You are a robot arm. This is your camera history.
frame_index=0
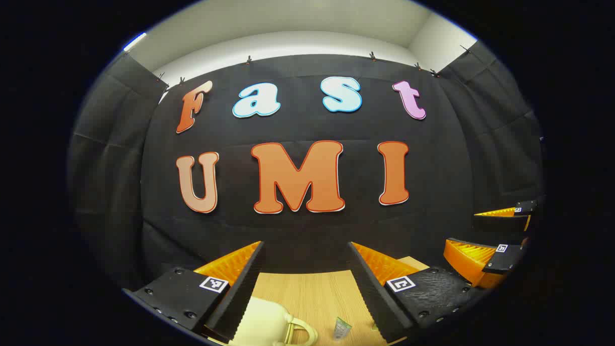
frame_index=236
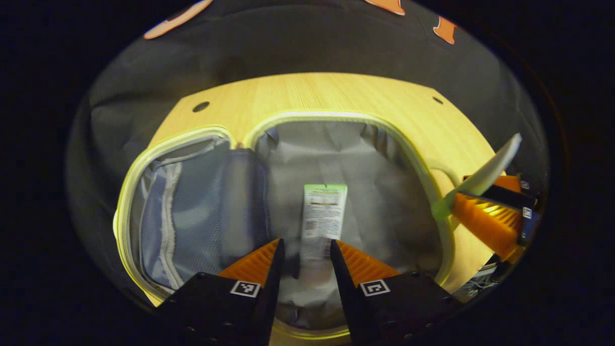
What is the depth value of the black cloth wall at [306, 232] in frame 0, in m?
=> 0.644
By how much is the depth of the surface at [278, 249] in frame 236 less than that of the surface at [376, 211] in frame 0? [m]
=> 0.529
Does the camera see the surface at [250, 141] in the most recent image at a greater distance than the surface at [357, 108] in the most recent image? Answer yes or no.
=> No.
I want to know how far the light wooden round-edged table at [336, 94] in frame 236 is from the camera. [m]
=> 0.365
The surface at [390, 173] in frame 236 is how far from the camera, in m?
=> 0.215
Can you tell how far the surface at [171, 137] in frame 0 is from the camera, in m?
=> 0.635
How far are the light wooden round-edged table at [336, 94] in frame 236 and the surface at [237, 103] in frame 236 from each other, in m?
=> 0.252
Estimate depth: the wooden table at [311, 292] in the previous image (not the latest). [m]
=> 0.472
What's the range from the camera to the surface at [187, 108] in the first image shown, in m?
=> 0.648
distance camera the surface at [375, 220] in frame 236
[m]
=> 0.190
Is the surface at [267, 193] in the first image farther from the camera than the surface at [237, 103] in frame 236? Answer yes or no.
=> Yes.
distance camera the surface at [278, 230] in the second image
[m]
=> 0.176
